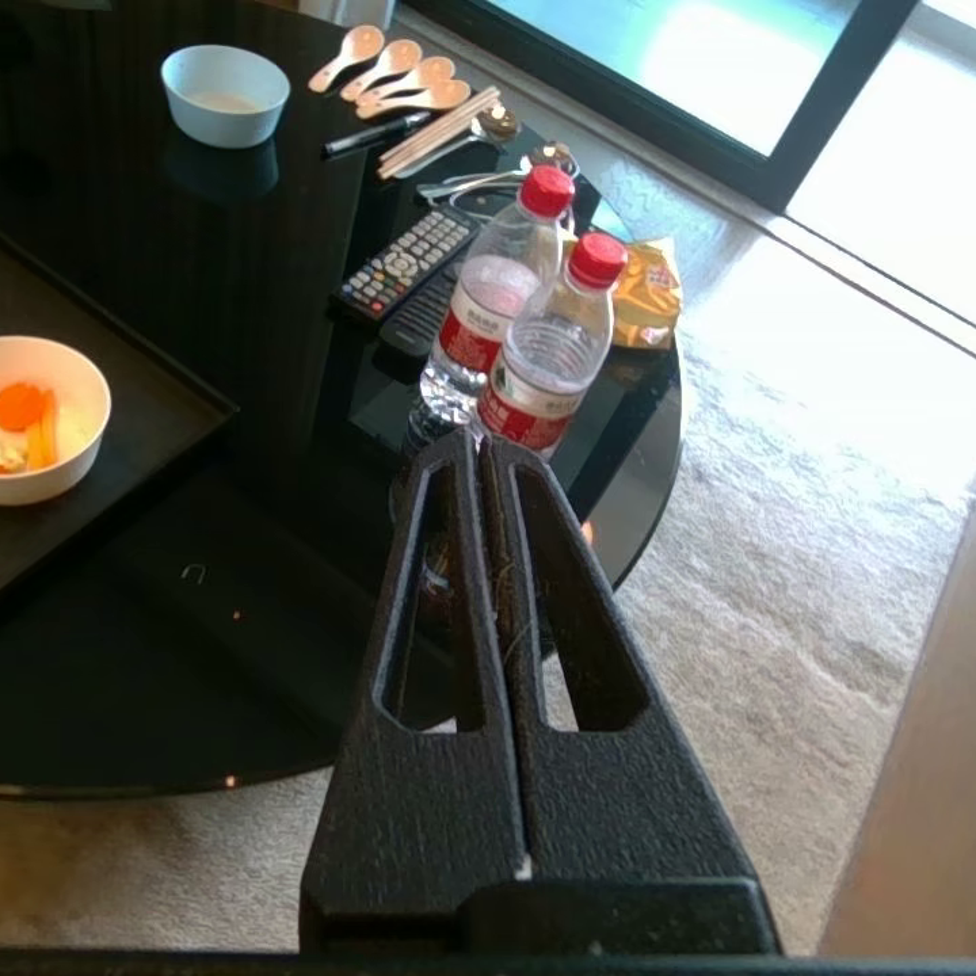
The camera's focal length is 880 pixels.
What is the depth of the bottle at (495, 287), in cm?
64.5
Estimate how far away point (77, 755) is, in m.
0.477
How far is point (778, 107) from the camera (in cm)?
181.9
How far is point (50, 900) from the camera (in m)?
0.817
